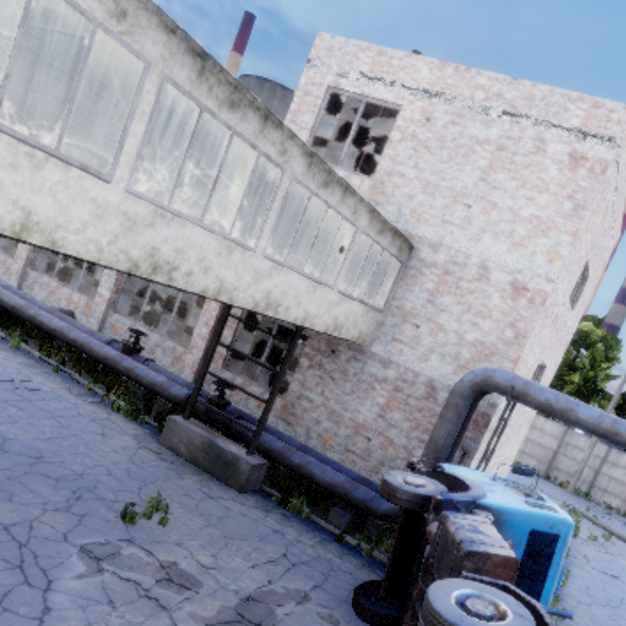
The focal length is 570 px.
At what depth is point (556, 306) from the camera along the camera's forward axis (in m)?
16.1

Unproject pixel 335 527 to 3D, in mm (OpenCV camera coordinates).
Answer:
(563, 5391, 13521)

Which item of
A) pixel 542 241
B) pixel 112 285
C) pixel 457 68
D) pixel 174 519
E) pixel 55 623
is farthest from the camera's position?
pixel 112 285

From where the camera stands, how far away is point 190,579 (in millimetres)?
9204

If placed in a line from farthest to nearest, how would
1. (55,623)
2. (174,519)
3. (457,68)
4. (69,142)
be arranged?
1. (69,142)
2. (457,68)
3. (174,519)
4. (55,623)

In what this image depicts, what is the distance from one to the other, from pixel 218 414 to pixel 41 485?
5.62m

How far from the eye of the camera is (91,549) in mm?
9175

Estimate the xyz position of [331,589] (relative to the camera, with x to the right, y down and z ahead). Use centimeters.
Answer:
(37, 551, 1055)

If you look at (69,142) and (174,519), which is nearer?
(174,519)

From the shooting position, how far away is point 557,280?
14.5 meters

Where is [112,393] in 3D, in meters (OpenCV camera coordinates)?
(-5.91, 2.52, 17.55)

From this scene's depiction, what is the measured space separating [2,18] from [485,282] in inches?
437

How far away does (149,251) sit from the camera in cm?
865

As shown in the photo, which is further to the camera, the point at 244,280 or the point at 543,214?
the point at 543,214

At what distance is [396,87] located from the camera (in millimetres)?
17347

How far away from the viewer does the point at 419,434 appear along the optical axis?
1523cm

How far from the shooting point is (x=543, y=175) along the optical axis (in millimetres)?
14919

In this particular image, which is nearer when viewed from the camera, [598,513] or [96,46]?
[96,46]

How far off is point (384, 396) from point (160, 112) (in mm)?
8707

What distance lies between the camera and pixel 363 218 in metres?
13.4

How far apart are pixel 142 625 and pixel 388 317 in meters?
10.6

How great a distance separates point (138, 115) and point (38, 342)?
15445mm

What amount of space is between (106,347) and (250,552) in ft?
31.7
